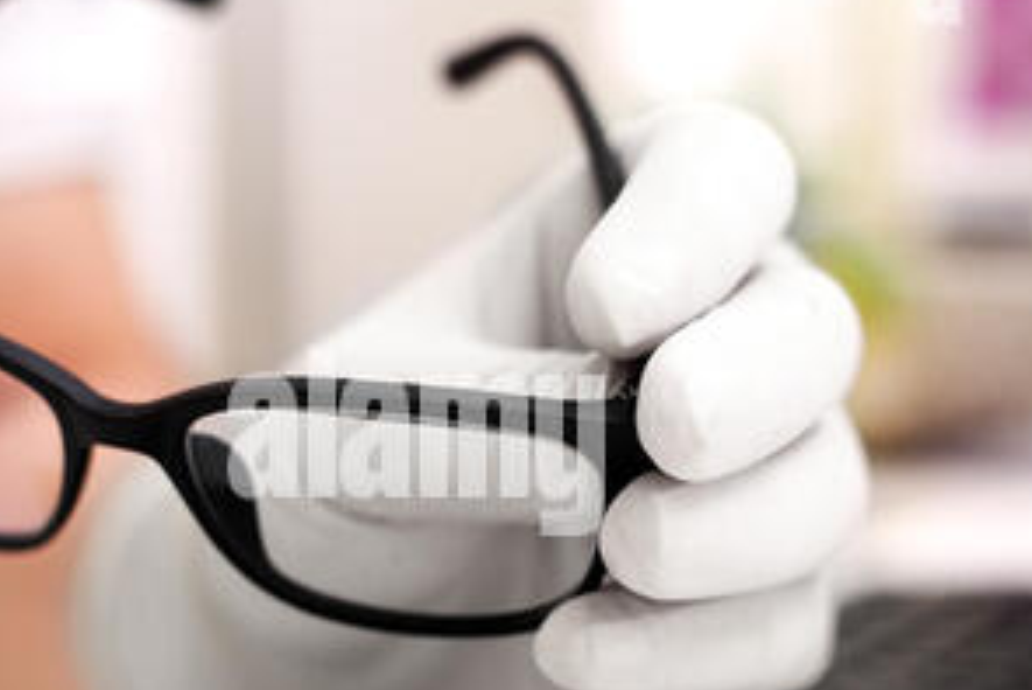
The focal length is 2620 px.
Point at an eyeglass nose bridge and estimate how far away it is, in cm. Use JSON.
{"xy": [145, 422], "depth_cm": 34.8}
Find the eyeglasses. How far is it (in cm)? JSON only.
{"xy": [225, 450], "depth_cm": 35.2}
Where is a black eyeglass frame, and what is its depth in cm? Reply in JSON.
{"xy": [162, 415], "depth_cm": 34.6}
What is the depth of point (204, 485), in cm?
35.4
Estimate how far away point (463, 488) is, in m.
0.35
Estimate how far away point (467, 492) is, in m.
0.35
